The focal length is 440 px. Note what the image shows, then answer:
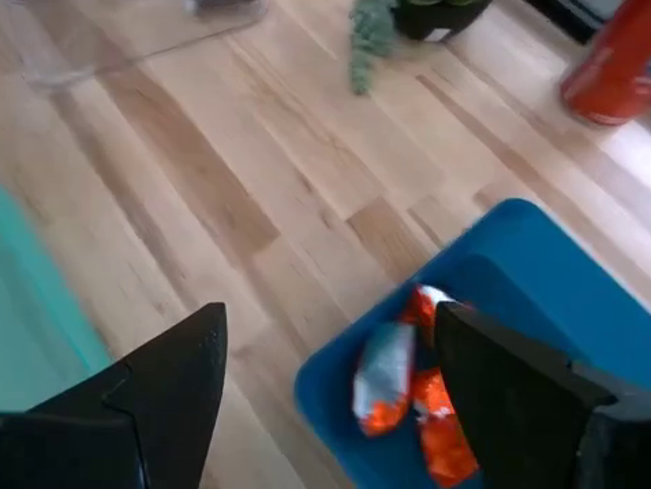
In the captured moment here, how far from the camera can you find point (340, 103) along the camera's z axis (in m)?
0.377

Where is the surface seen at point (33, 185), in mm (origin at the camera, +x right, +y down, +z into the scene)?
(-235, -48, 339)

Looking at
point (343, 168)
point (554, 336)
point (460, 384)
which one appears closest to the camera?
point (460, 384)

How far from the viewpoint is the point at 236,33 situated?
399 mm

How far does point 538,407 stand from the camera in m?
0.070

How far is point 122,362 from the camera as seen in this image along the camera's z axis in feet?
0.232

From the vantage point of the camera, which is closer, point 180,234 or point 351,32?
point 180,234

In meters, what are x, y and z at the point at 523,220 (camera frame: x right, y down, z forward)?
(0.125, -0.015, 0.288)

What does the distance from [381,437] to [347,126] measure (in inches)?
9.38

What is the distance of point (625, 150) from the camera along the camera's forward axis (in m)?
0.373

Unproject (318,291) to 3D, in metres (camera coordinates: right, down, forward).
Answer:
(-0.005, 0.034, 0.321)

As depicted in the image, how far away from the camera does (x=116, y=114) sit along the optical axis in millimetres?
365

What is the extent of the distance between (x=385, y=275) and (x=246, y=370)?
120 millimetres

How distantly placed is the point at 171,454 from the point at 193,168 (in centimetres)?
30.8

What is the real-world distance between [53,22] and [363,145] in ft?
1.032

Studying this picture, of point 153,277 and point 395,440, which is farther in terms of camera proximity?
point 153,277

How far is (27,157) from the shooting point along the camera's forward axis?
0.347 m

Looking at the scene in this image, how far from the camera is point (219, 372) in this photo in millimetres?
95

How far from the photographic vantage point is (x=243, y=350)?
304mm

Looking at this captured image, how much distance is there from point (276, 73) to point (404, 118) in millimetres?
118

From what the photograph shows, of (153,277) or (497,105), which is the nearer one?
(153,277)

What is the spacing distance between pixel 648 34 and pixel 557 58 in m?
0.109

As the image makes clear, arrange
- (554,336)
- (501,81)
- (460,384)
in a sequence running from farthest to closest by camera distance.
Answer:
(501,81), (554,336), (460,384)
